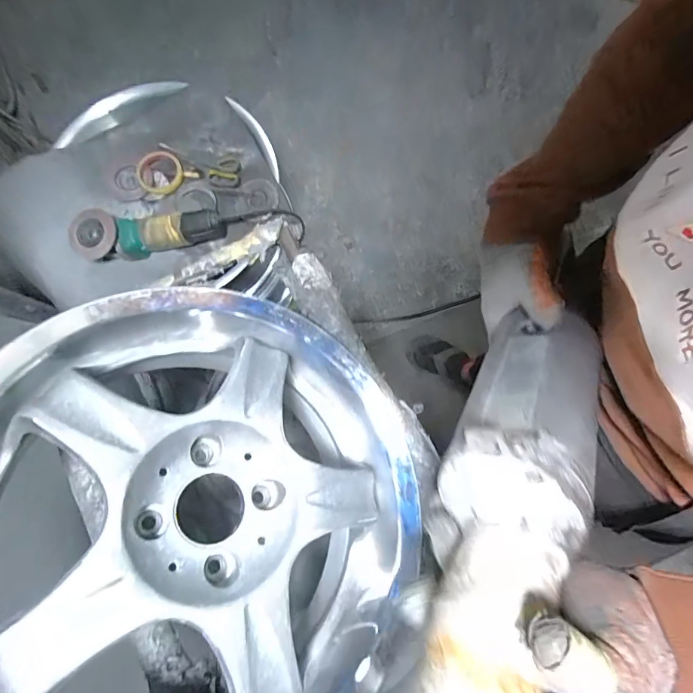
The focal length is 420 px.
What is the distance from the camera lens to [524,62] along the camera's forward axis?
1.399 m

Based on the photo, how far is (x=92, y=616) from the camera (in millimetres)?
283

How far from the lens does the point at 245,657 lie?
321mm

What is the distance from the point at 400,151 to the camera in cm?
133.8

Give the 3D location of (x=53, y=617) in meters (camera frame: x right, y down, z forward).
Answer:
(-0.191, 0.177, 0.276)

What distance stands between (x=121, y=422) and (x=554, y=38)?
173.2 cm

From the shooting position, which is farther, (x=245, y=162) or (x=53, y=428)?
(x=245, y=162)

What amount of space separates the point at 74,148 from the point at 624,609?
105.9 cm

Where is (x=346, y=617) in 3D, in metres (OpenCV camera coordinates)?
(0.000, 0.259, 0.404)

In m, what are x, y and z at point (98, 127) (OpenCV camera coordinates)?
(-0.499, -0.440, 0.850)

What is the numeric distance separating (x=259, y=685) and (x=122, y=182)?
2.887 ft

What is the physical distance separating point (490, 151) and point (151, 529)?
4.595 feet

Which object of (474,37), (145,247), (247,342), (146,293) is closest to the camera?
(146,293)

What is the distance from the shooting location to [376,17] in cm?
148.6

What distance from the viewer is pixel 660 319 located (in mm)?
282

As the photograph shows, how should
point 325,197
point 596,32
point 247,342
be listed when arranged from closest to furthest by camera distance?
1. point 247,342
2. point 325,197
3. point 596,32

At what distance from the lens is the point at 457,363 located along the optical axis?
43.13 inches

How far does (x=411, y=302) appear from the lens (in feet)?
3.936

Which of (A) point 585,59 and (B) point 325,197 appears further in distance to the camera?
(A) point 585,59

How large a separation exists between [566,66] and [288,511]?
169.7cm

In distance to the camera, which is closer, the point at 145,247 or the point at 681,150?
the point at 681,150

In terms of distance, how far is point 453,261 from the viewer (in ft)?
4.033

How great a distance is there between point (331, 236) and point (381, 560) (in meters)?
0.992
